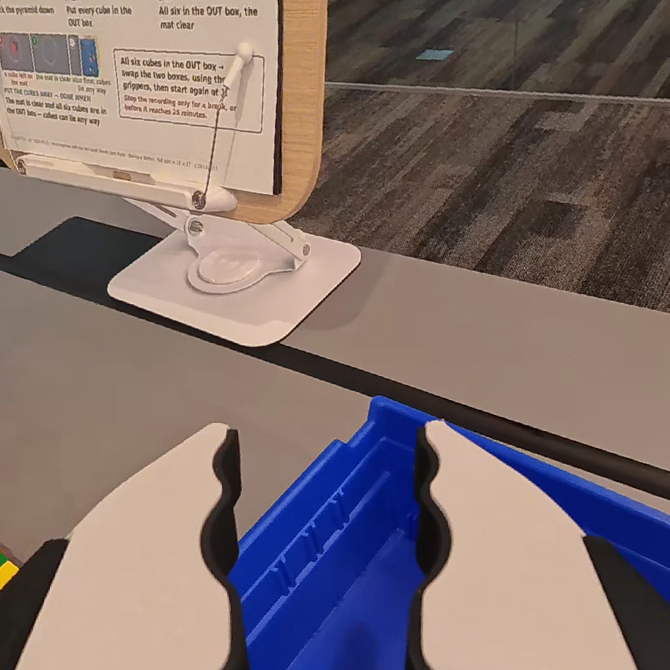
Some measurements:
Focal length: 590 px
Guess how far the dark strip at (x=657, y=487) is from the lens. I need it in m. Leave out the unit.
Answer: 0.354
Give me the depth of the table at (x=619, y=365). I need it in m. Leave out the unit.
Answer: 0.441
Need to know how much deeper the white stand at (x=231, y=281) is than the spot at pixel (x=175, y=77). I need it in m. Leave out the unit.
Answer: 0.156
